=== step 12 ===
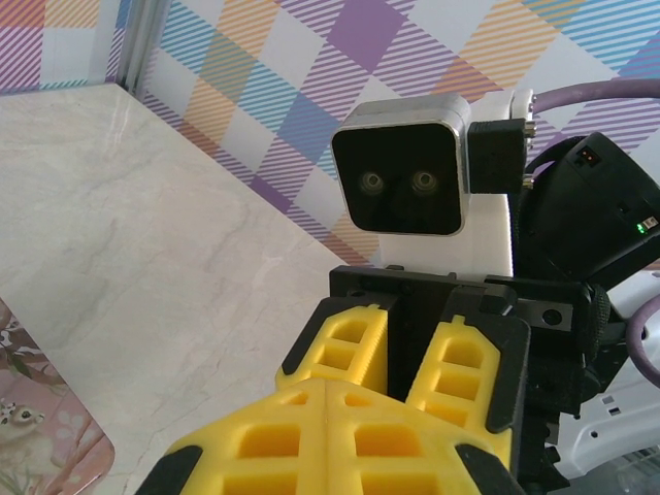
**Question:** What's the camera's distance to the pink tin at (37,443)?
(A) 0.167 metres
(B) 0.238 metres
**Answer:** (B)

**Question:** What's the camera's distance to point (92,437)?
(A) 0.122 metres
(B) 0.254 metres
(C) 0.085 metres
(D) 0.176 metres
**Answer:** (B)

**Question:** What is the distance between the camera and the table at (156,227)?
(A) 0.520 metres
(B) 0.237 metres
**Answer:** (A)

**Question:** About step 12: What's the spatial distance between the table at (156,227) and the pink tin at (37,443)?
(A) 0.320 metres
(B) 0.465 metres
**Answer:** (A)

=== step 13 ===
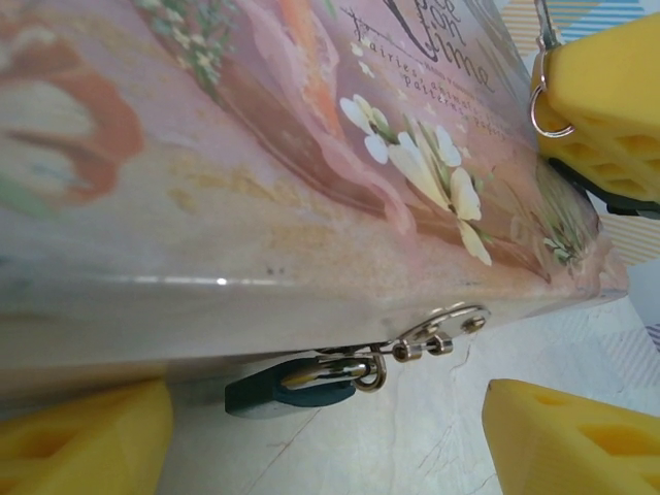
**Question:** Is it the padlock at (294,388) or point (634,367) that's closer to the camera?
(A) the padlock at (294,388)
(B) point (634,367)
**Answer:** (A)

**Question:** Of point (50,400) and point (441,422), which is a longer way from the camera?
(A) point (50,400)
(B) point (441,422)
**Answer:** (B)

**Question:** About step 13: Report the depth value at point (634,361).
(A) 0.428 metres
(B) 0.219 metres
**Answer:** (A)

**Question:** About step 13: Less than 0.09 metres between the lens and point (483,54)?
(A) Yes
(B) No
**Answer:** (B)

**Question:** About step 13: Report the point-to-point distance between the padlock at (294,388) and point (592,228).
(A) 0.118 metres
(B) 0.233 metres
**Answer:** (A)

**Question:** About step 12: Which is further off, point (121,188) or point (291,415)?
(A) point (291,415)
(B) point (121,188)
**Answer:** (B)

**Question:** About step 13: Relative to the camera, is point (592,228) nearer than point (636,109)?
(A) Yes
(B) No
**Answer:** (B)

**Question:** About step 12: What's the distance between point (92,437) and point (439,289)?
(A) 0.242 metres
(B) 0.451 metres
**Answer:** (A)

